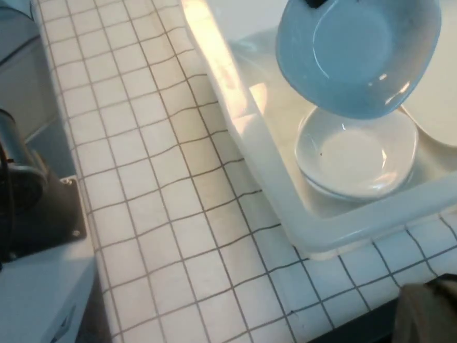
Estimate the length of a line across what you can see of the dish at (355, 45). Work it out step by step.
True size ≈ 13.3 cm
Edge pixels: (277, 59), (429, 59)
Apparent size = 429 − 277 = 152 px
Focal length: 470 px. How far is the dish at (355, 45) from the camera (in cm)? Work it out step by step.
Distance = focal length × true size ÷ apparent size = 470 × 13.3 ÷ 152 = 41.1 cm
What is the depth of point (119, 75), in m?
0.622
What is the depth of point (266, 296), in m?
0.476
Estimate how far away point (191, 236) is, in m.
0.510
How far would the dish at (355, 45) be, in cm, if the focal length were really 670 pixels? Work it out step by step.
Distance = focal length × true size ÷ apparent size = 670 × 13.3 ÷ 152 = 58.6 cm
